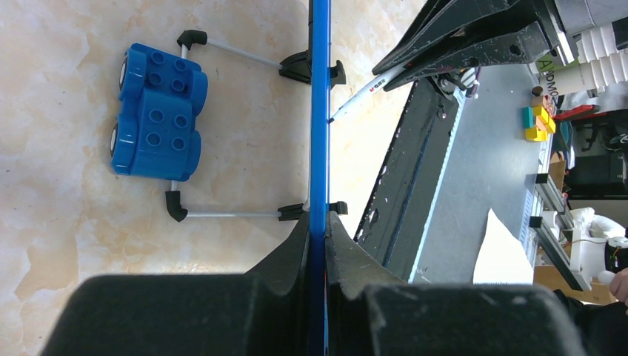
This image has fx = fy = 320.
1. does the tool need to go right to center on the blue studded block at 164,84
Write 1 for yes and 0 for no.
0
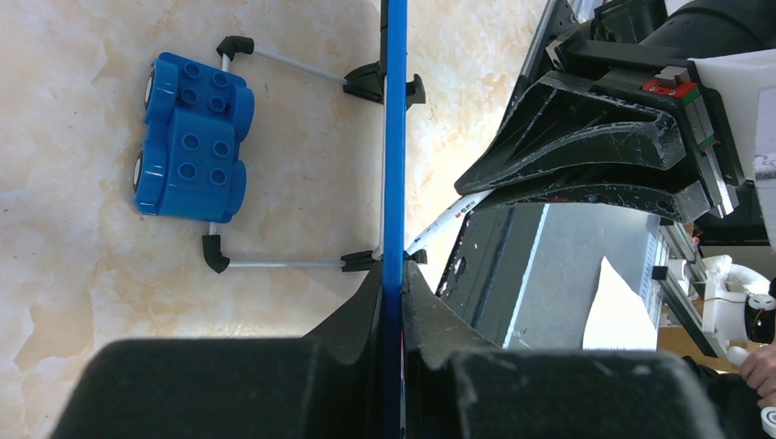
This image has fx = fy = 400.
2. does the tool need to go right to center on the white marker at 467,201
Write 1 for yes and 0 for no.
1
